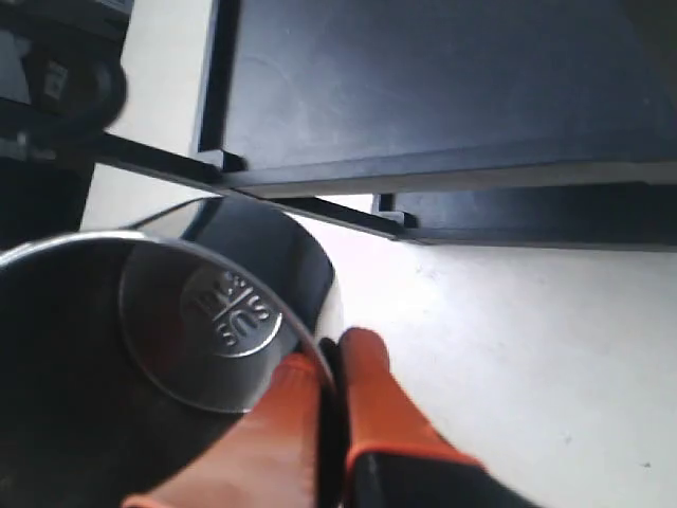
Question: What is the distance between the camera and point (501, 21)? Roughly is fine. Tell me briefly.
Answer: About 16 centimetres.

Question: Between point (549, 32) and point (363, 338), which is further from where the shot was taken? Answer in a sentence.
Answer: My answer is point (549, 32).

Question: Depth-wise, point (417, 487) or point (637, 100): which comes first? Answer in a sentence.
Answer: Point (417, 487) is in front.

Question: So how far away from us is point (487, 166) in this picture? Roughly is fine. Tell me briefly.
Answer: Depth: 16 centimetres.

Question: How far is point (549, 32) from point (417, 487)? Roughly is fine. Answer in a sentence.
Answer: The distance is about 13 centimetres.

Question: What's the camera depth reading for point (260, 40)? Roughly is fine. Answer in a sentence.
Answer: Point (260, 40) sits about 25 centimetres away.

